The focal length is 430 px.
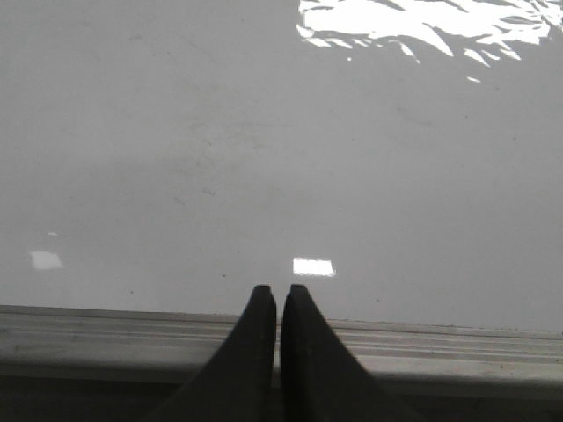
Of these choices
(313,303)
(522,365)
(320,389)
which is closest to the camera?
(320,389)

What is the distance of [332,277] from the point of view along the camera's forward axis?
0.570 feet

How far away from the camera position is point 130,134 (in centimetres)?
17.5

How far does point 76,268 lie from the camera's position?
0.17m

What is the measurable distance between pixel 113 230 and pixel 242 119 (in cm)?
6.8

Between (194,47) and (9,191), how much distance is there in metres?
0.09

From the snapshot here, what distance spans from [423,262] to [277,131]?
3.10 inches

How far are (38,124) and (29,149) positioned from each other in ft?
0.04

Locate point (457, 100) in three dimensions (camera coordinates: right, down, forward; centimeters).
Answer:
(7.2, -3.8, 17.8)

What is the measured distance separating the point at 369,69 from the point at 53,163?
0.435ft

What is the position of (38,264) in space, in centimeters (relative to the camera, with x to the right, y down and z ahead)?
(-9.6, 2.8, 17.2)

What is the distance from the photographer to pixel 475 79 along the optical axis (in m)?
0.18

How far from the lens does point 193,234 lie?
173mm

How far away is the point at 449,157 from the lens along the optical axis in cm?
17.6

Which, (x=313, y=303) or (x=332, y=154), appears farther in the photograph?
(x=332, y=154)

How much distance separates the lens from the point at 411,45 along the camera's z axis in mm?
180

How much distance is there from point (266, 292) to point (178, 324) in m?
0.08

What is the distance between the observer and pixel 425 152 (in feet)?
0.58

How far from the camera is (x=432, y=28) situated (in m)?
0.18

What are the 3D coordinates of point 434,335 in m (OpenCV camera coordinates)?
(0.060, 0.056, 0.172)

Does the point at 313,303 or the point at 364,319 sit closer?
the point at 313,303

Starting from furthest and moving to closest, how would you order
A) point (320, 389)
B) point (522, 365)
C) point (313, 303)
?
point (522, 365), point (313, 303), point (320, 389)
